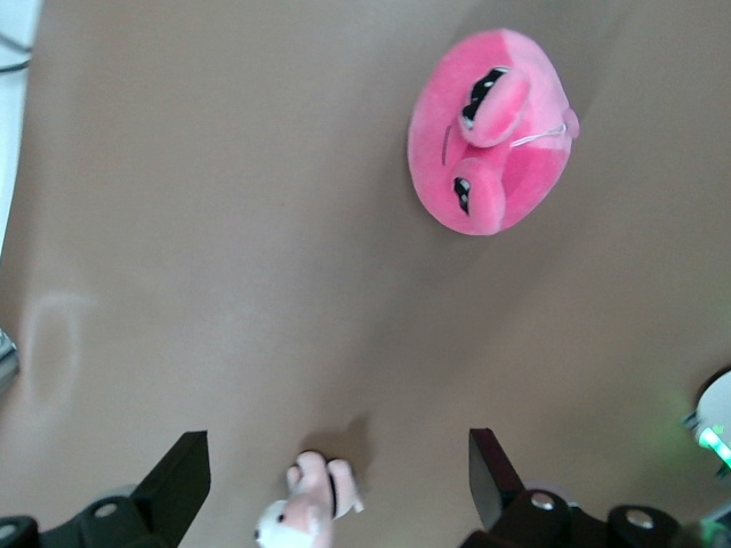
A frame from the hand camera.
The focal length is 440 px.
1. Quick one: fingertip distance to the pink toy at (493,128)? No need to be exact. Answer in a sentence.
It measures 250mm.
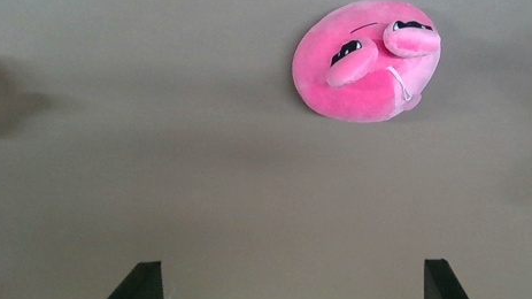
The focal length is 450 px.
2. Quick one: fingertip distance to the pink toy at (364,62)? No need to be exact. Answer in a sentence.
It measures 310mm.
